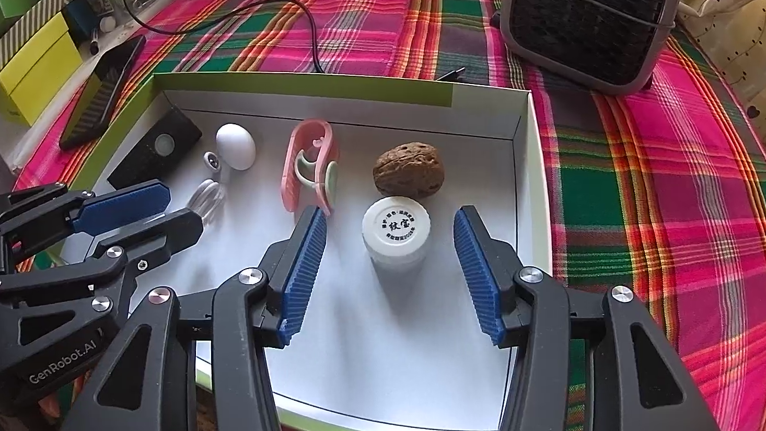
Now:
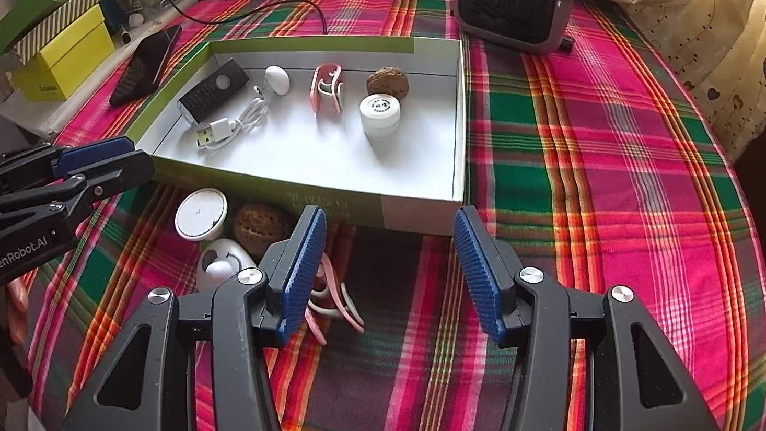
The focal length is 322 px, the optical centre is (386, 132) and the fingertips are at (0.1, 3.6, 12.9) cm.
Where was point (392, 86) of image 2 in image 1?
[418, 182]
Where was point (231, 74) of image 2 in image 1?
[176, 132]
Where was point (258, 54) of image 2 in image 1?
[218, 94]
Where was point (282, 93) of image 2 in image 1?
[244, 167]
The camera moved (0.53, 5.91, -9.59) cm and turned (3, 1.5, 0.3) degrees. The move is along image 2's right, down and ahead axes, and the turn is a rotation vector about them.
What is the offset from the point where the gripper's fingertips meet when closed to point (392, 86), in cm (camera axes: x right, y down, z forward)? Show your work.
In image 1: (418, 182)
Lens distortion: small
Corrected for the turn = (418, 182) rotated by (-3, -1.5, -0.3) degrees = (410, 199)
Parallax in y = 199 − 86 = 113 px
Pixels from centre = 199 − 132 = 67 px
Depth = (focal length × move down − pixels from centre × move ahead) / parallax = (322 × 5.91 − 67 × (-9.59)) / 113 = (1903.02 − (-642.53)) / 113 = 2545.55 / 113 = 22.5 cm
Right of the camera = (x − centre x) × depth / focal length = (392 − 386) × 22.5 / 322 = 0.4 cm
Down from the camera = (y − centre y) × depth / focal length = (86 − 132) × 22.5 / 322 = -3.2 cm
From the fingertips = (right, down, depth) − fingertips = (0.4, -3.2, 22.5) − (0.1, 3.6, 12.9) = (0.3, -6.8, 9.6) cm
Would the fingertips close on that exact spot? no
